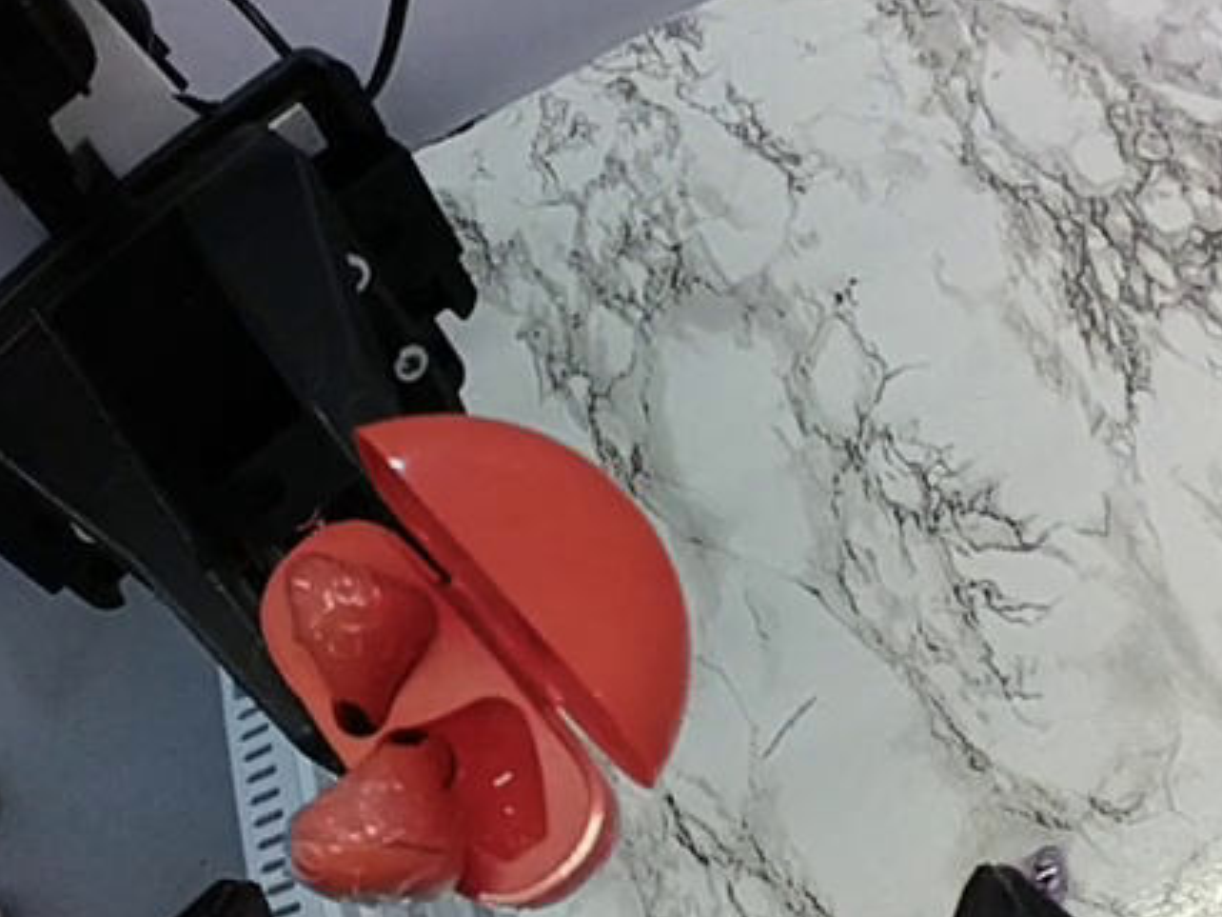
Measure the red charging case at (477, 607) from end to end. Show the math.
Physical span ~ 4.6 cm
Edges: (455, 886), (493, 425)
Apparent span = sqrt((493 - 455)**2 + (886 - 425)**2) = 463 px
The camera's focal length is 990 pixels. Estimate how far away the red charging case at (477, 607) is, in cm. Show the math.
Distance = focal length * physical span / apparent span = 990 * 4.6 / 463 = 9.8 cm
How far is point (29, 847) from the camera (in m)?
0.451
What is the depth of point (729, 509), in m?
0.390
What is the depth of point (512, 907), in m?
0.090
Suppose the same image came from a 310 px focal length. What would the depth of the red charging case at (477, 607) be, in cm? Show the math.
Distance = focal length * physical span / apparent span = 310 * 4.6 / 463 = 3.1 cm
